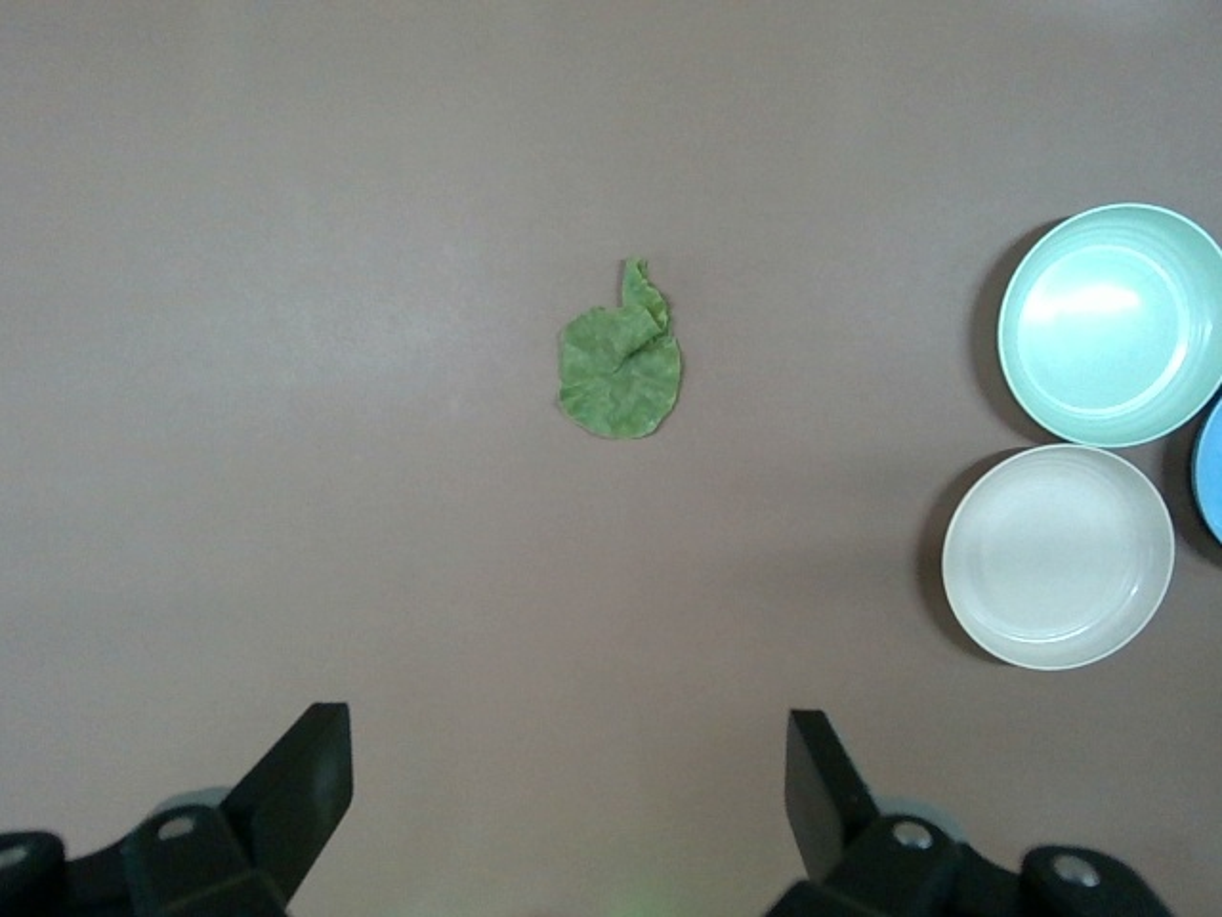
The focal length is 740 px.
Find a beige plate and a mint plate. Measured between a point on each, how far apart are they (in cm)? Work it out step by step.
Beige plate: at (1054, 554), depth ≈ 64.2 cm
Mint plate: at (1112, 325), depth ≈ 61.8 cm
Offset in the image plane ≈ 19.9 cm
Depth offset = 64.2 - 61.8 = 2.4 cm
Total distance = sqrt(offset in the image plane^2 + depth offset^2) = sqrt(19.9^2 + 2.4^2) = 20.0 cm
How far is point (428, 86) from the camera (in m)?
0.608
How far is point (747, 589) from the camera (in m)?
0.657
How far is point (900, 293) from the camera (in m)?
0.625
